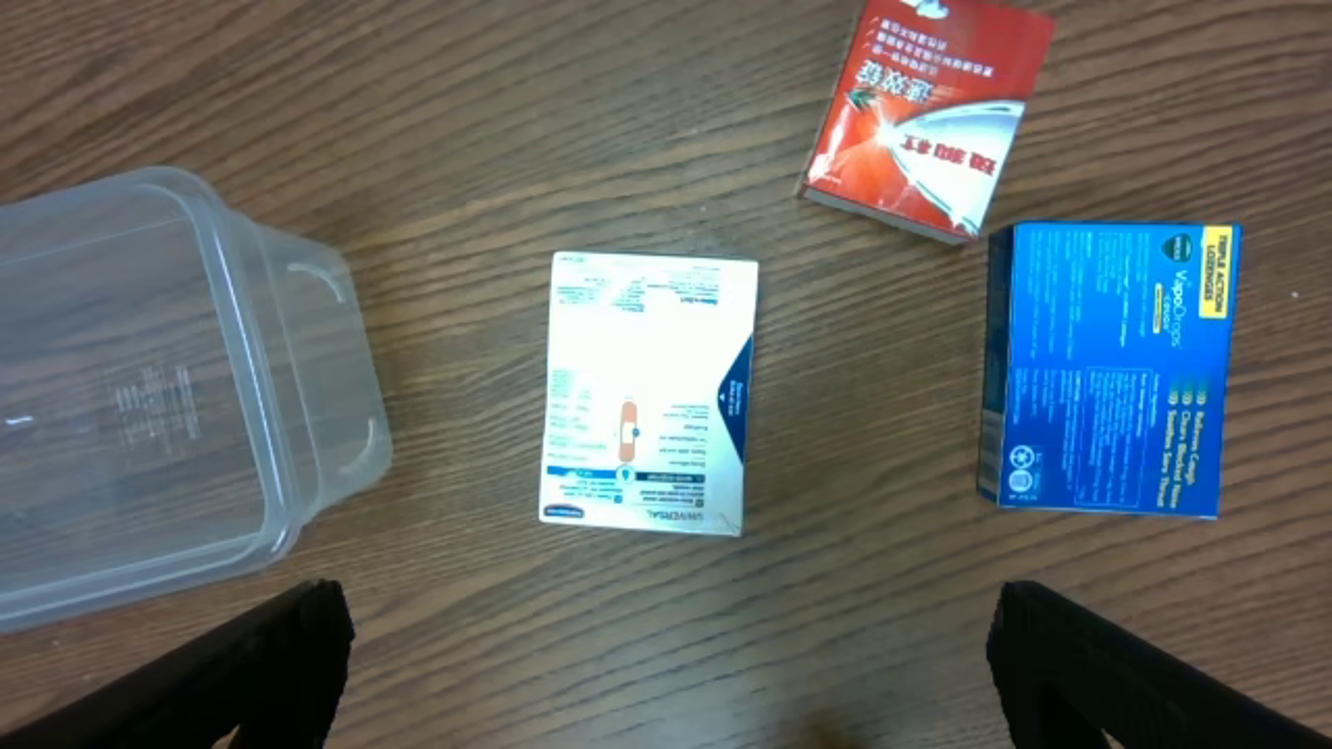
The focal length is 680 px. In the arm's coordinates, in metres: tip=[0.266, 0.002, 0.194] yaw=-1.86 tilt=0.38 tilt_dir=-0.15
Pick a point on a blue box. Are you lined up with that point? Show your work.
Blue box: at (1112, 292)
Where the gripper would land: (685, 437)
Offset right in the picture: about 0.162 m
Offset up in the picture: about 0.058 m
Picture right, in the arm's axes = (cos(yaw), sin(yaw)) = (cos(-1.86), sin(-1.86)) = (-0.285, -0.958)
Picture up, in the arm's axes = (-sin(yaw), cos(yaw)) = (0.958, -0.285)
Move = offset right * picture right + offset up * picture up = 0.162 * (-0.285, -0.958) + 0.058 * (0.958, -0.285) = (0.009, -0.172) m
New position = tip + move = (0.266, 0.002) + (0.009, -0.172) = (0.275, -0.170) m
Length of the move = sqrt(0.009^2 + (-0.172)^2) = 0.172 m
Lined up (within 0.02 m)? 0.172 >= 0.02, so no
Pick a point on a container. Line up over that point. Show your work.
Container: at (196, 427)
Where the gripper would land: (685, 437)
Offset right in the picture: about -0.235 m
Offset up in the picture: about -0.006 m
Picture right, in the arm's axes = (cos(yaw), sin(yaw)) = (cos(-1.86), sin(-1.86)) = (-0.285, -0.958)
Picture up, in the arm's axes = (-sin(yaw), cos(yaw)) = (0.958, -0.285)
Move = offset right * picture right + offset up * picture up = -0.235 * (-0.285, -0.958) + (-0.006) * (0.958, -0.285) = (0.061, 0.227) m
New position = tip + move = (0.266, 0.002) + (0.061, 0.227) = (0.327, 0.229) m
Length of the move = sqrt(0.061^2 + 0.227^2) = 0.235 m
Already lined up (within 0.02 m)? 0.235 >= 0.02, so no
